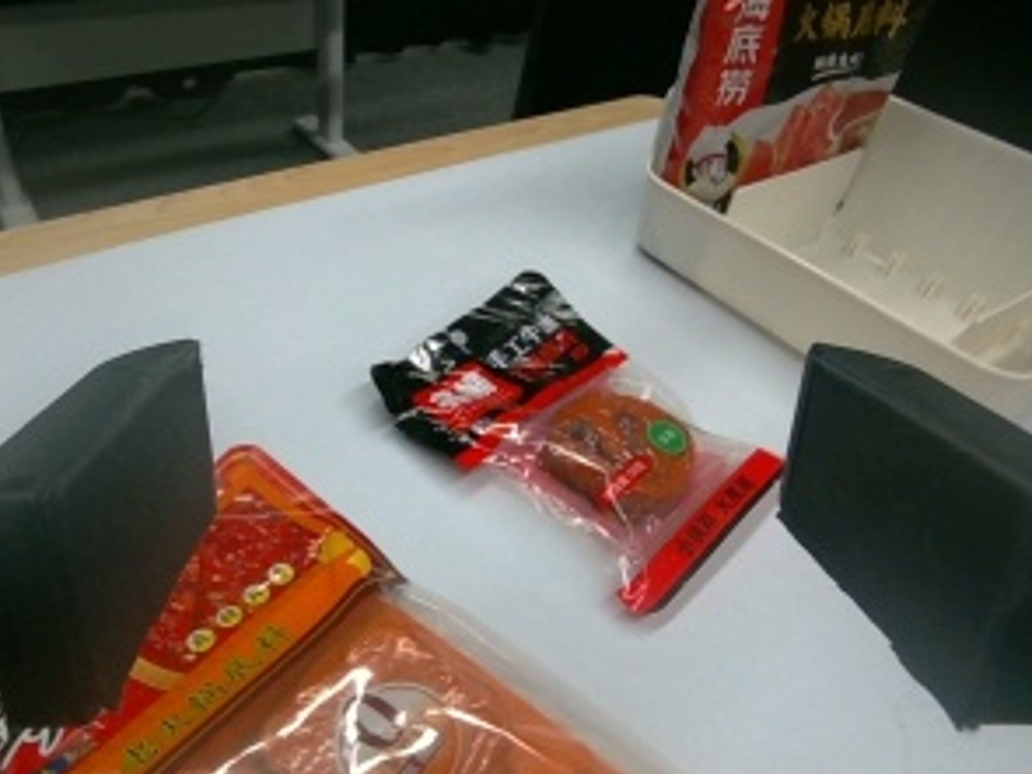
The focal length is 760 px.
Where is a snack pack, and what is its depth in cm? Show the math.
Position in the image: (512, 394)
Edge pixels: (447, 330), (719, 545)
Size in pixels = √((719 - 447)² + (545 - 330)²) = 347 px
Real size ≈ 15.3 cm
Distance = focal length · real size / size in pixels = 760 · 15.3 / 347 = 33.5 cm
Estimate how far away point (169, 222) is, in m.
0.440
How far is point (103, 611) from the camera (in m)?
0.072
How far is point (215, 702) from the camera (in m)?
0.221
